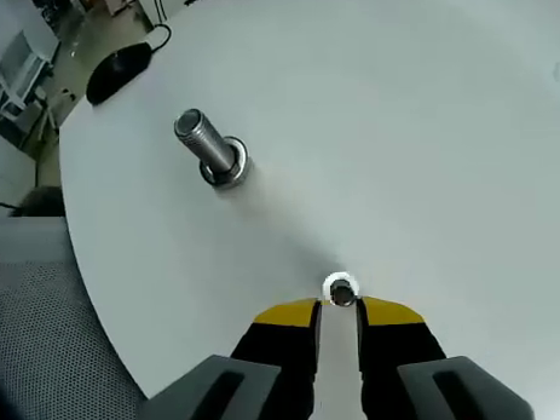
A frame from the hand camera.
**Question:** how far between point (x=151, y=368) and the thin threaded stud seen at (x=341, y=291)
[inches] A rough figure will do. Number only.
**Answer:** 7

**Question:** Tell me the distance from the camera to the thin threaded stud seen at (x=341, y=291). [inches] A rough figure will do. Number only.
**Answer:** 5

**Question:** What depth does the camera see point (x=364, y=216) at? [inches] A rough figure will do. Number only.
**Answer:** 6

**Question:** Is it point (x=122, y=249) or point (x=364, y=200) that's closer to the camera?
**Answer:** point (x=364, y=200)

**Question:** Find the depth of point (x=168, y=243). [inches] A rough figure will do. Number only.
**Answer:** 7

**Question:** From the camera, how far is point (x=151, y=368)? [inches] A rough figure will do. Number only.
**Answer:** 6

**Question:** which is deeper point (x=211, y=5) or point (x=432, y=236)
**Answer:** point (x=211, y=5)

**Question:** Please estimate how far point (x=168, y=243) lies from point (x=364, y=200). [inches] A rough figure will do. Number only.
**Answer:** 6

